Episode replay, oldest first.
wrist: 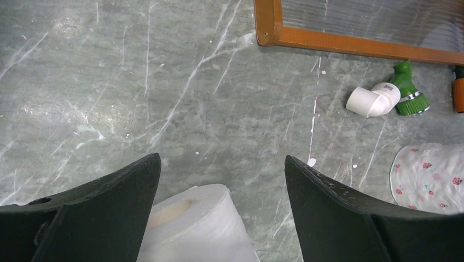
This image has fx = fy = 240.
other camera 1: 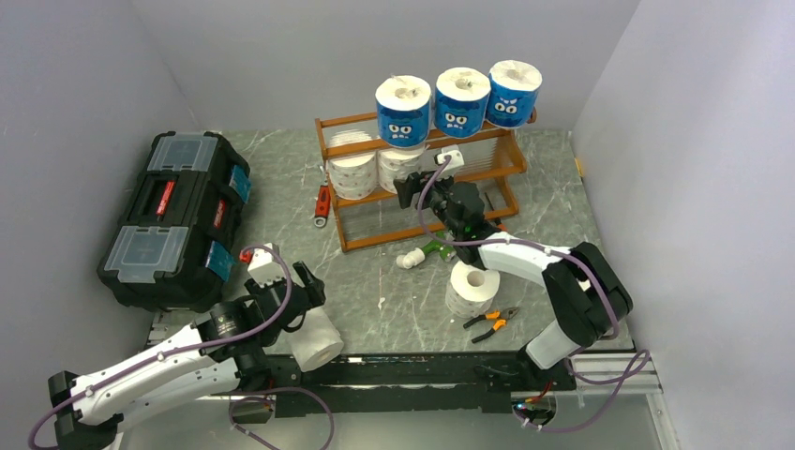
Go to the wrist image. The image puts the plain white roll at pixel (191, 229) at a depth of 15 cm.
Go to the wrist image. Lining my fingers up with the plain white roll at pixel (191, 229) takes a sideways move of 2 cm left.
